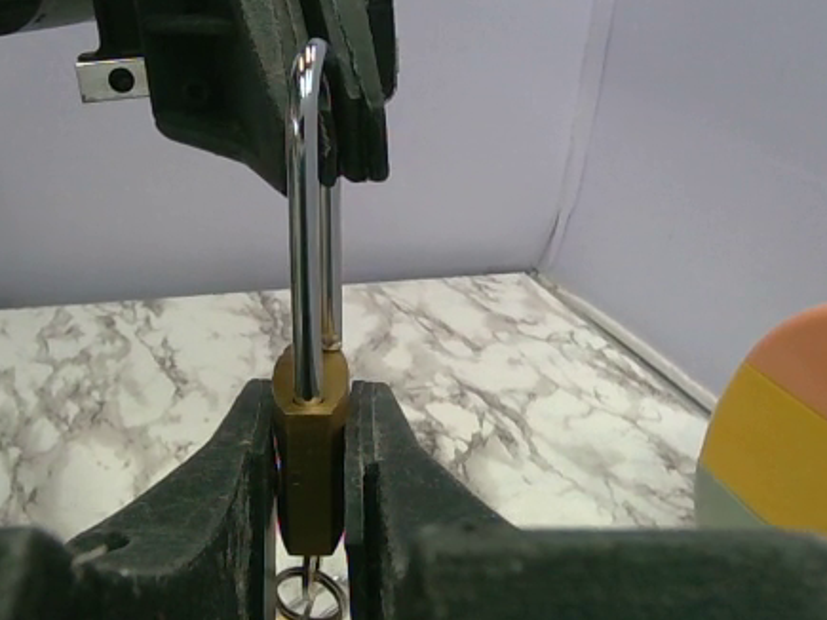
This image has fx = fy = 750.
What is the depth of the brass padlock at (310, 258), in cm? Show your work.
Actual size ≈ 8.2 cm
Edge pixels: (310, 40), (310, 556)
Size in pixels = 556 - 40 = 516 px
Distance = focal length · actual size / size in pixels = 750 · 8.2 / 516 = 11.9 cm
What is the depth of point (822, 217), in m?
0.642
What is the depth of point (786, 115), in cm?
66.7
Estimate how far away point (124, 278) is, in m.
0.816
